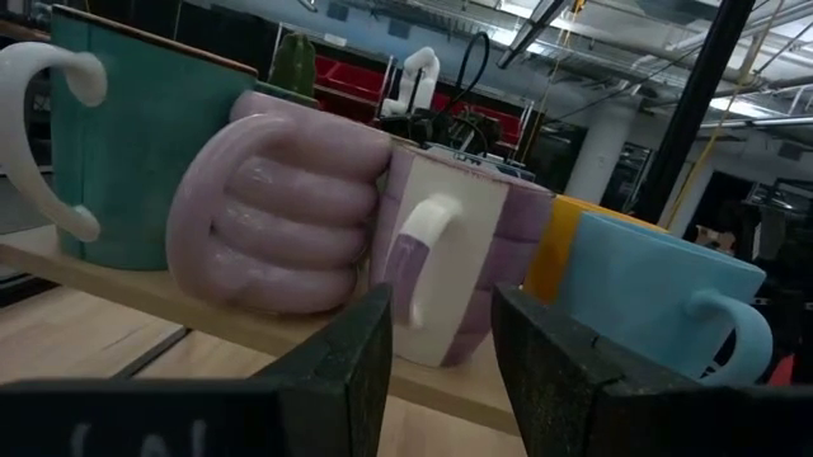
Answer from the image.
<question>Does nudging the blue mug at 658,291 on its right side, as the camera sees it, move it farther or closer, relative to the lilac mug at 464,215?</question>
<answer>Closer.</answer>
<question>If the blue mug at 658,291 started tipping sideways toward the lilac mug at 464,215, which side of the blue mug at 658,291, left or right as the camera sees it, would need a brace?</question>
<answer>Left.</answer>
